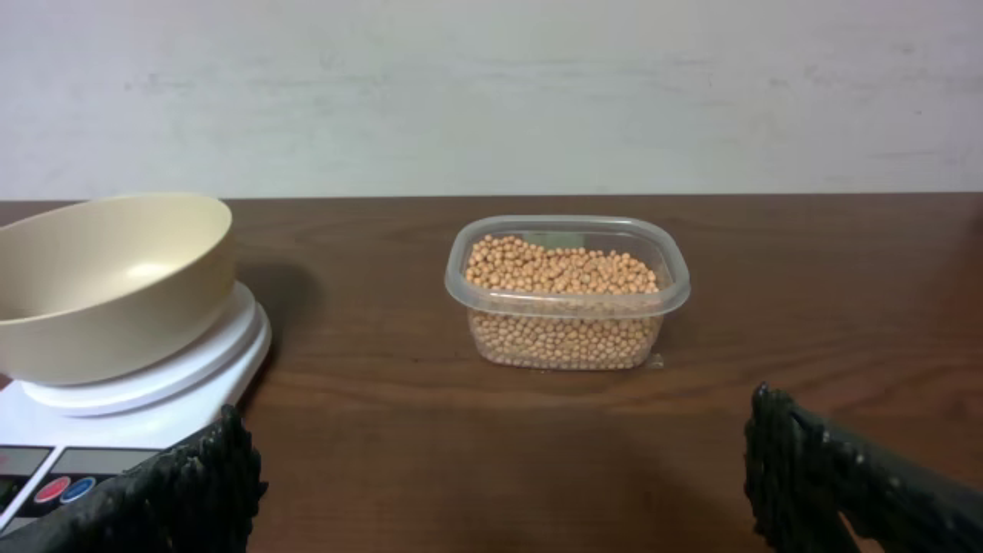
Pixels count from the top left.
the bowl at pixel (117, 263) lateral displacement from the jaws (cm): left by 28.7
the scale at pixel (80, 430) lateral displacement from the jaws (cm): left by 23.7
the scale forward distance from tips along the gripper's axis (cm): 14.9
fingers to the bowl at pixel (117, 263) forward along the gripper's pointing direction (cm): 27.6
